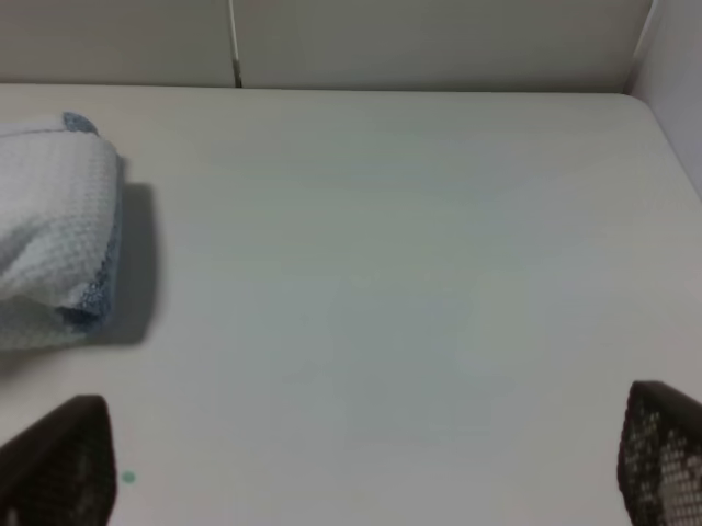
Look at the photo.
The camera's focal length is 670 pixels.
[request] Would the hand remain short of the towel seen at (51, 224) following a 0.2 m forward move along its axis?
[reply] yes
[request] The towel seen at (51, 224) left of the gripper?
[reply] yes
